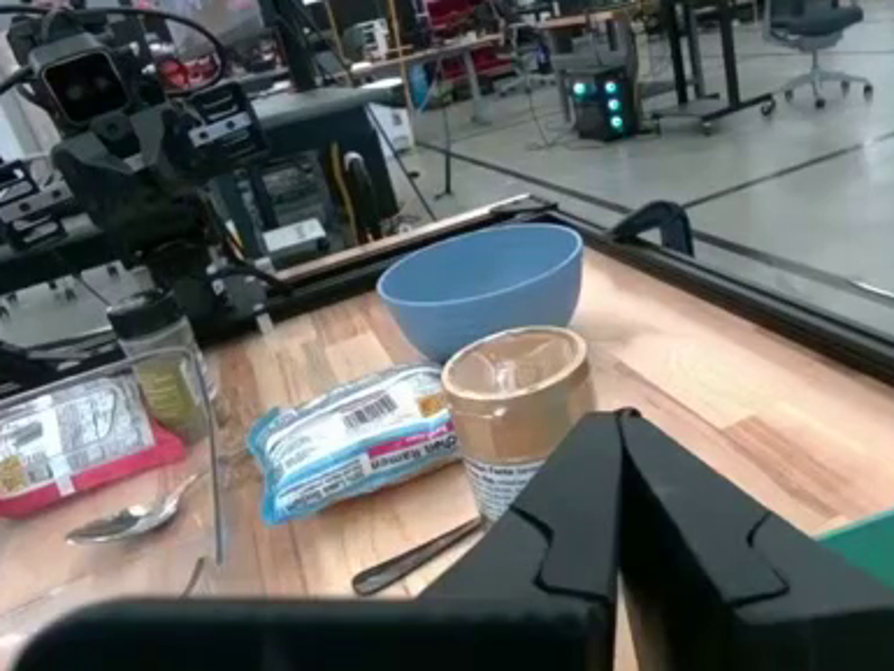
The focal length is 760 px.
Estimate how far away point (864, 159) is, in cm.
390.7
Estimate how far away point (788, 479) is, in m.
0.367
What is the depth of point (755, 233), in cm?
327.3
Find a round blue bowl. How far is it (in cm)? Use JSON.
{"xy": [484, 261], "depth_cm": 60.6}
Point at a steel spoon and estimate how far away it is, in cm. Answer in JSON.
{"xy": [138, 521], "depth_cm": 43.2}
